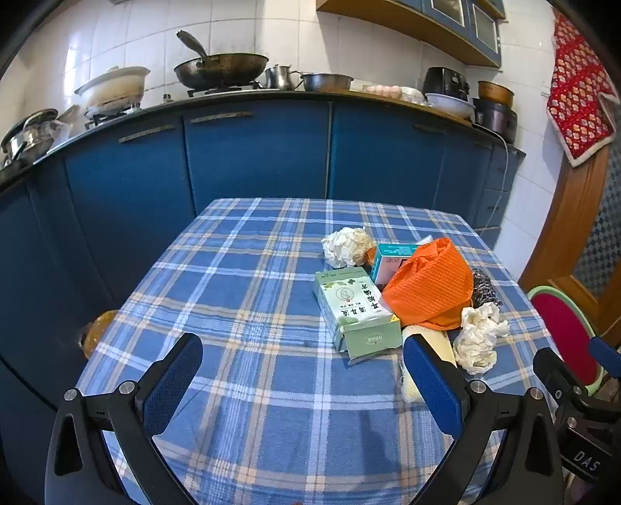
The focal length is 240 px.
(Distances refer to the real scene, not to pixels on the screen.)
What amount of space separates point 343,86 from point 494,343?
92.5 centimetres

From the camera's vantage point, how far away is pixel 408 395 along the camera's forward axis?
152 millimetres

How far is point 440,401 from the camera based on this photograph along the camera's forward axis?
66mm

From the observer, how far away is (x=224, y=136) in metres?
0.494

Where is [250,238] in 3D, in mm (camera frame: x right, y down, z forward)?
(-83, -42, 357)

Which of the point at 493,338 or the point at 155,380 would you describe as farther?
the point at 493,338

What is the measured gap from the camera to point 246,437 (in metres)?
0.137

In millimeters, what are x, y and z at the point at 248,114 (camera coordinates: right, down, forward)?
(-135, -360, 474)

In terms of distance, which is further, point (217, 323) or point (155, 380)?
point (217, 323)

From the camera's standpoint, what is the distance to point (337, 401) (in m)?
0.163

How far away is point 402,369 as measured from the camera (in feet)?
0.593

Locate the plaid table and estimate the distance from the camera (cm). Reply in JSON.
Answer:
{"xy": [241, 280], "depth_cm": 27.9}

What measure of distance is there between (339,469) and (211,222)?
40.9cm

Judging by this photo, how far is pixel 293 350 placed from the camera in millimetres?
203

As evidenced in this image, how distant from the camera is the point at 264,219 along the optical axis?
0.410m

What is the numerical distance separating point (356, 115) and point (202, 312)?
617 mm

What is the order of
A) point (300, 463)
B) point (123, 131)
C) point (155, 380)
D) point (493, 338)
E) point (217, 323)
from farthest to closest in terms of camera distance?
point (123, 131)
point (217, 323)
point (493, 338)
point (300, 463)
point (155, 380)

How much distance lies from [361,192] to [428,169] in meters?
0.290
